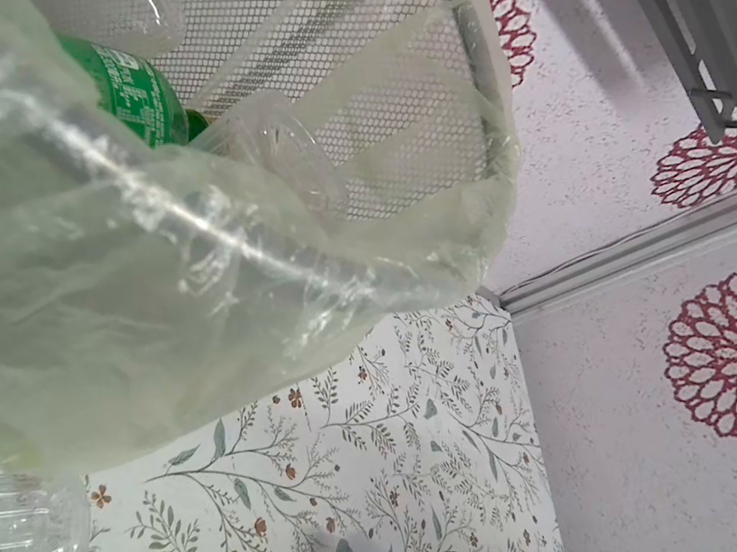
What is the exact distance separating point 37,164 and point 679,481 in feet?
2.838

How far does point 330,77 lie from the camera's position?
11.15 inches

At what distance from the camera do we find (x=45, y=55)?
75 millimetres

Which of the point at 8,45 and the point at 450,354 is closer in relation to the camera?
the point at 8,45

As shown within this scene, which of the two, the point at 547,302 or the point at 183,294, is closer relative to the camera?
the point at 183,294

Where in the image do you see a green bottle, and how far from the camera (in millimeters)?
(130, 89), 230 millimeters

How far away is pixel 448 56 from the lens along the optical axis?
0.251 meters

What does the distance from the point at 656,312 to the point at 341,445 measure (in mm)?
541

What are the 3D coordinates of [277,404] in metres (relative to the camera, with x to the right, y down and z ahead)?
(-0.076, 0.096, 0.469)

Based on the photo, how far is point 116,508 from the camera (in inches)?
13.24

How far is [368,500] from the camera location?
1.673 feet

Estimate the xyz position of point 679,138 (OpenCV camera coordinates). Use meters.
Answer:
(0.347, -0.144, 0.733)

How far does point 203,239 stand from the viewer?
0.092m

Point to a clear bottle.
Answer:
[279, 147]

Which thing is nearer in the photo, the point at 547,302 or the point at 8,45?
the point at 8,45

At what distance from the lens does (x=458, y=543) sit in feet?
1.936

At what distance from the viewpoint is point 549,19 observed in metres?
0.572

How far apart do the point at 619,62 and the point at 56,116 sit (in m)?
0.644

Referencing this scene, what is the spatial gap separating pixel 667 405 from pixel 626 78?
0.405 m
